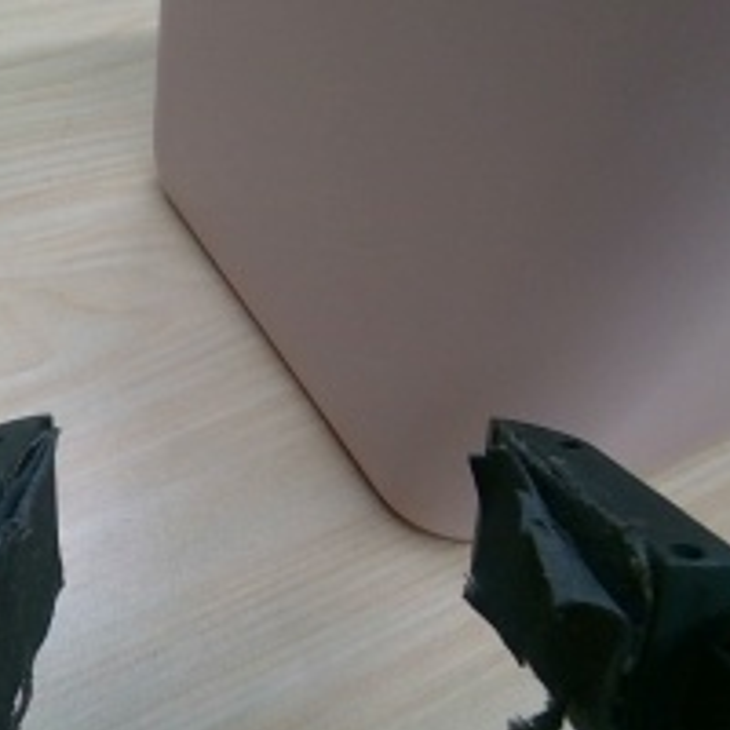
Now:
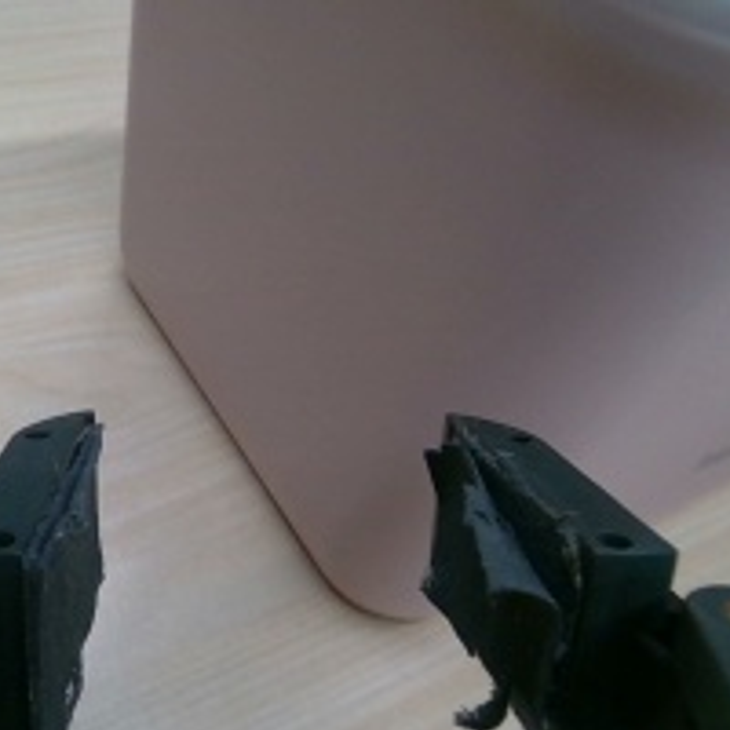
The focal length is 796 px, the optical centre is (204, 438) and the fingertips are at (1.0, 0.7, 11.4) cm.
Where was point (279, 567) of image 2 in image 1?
[333, 487]
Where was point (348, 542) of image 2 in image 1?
[404, 463]
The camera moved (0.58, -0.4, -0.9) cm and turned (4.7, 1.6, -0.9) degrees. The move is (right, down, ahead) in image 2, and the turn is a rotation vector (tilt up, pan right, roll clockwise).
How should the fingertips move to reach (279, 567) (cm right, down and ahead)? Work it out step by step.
Match in image 1: (333, 487)
Lens distortion: small
Corrected for the turn = (333, 487) rotated by (-4.7, -1.6, 0.9) degrees = (310, 555)
Shift in x = 310 − 279 = 31 px
Pixels from centre = 310 − 204 = 106 px
Depth = (focal length × move right − pixels from centre × move ahead) ÷ shift = (796 × 0.58 − 106 × (-0.9)) ÷ 31 = (461.68 − (-95.4)) ÷ 31 = 557.08 ÷ 31 = 18.0 cm
Right of the camera = (x − centre x) × depth ÷ focal length = (279 − 204) × 18.0 ÷ 796 = 1.7 cm
Down from the camera = (y − centre y) × depth ÷ focal length = (567 − 438) × 18.0 ÷ 796 = 2.9 cm
From the fingertips = (right, down, depth) − fingertips = (1.7, 2.9, 18.0) − (1.0, 0.7, 11.4) = (0.7, 2.2, 6.6) cm
Between the fingers? no
